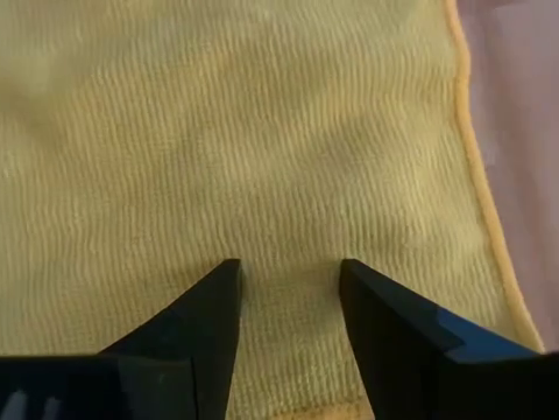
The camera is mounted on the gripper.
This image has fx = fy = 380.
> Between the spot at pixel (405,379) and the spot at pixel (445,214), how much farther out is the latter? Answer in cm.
The gap is 4.2 centimetres.
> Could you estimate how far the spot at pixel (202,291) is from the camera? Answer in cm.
About 8.2 centimetres from the camera.
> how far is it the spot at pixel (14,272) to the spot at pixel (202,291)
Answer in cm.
Roughly 6.3 centimetres in a straight line.
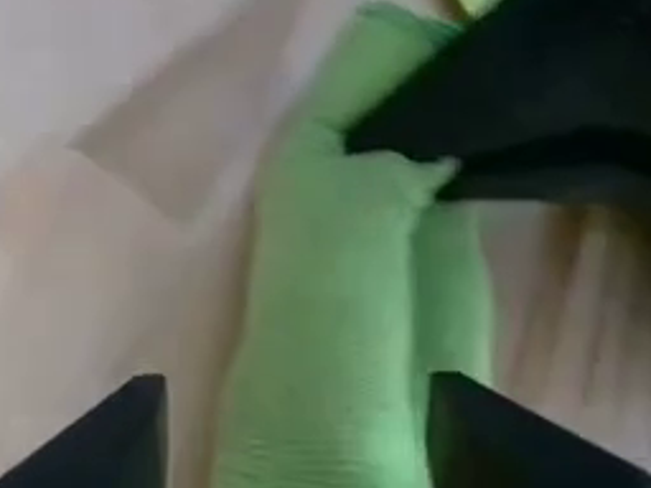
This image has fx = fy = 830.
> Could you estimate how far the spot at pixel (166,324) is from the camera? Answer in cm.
About 16.5 centimetres from the camera.
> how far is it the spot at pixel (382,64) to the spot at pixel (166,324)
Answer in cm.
Roughly 8.5 centimetres in a straight line.
